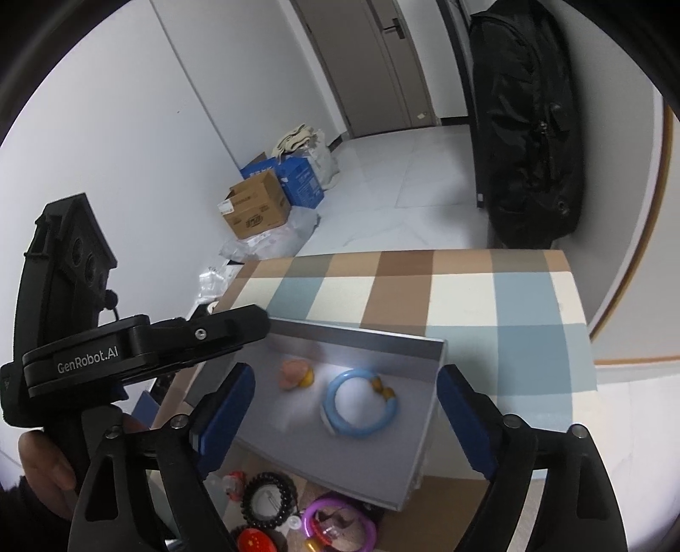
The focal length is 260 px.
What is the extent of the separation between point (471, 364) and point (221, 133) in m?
1.436

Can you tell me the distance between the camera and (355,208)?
1.262 m

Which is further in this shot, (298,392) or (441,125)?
(441,125)

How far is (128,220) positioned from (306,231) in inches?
31.22

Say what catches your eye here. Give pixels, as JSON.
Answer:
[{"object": "door", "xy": [374, 64]}, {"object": "black beaded bracelet", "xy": [269, 495]}, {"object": "purple ring", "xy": [340, 529]}]

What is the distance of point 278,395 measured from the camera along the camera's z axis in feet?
0.724

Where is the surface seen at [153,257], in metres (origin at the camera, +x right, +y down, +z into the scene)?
(-0.769, -0.152, 0.825)

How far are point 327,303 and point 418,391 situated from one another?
5.55 inches

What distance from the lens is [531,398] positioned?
14.5 cm

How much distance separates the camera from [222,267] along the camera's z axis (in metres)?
1.061

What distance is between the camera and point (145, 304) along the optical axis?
0.804 meters

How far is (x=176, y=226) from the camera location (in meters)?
0.908

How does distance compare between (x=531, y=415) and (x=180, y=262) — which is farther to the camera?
(x=180, y=262)

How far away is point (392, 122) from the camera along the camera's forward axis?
1.995 m

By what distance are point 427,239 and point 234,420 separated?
96.9 cm

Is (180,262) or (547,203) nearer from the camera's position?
(547,203)

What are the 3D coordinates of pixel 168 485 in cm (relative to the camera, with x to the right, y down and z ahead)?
(-4.5, 4.8, 4.1)

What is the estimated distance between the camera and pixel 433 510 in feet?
0.396
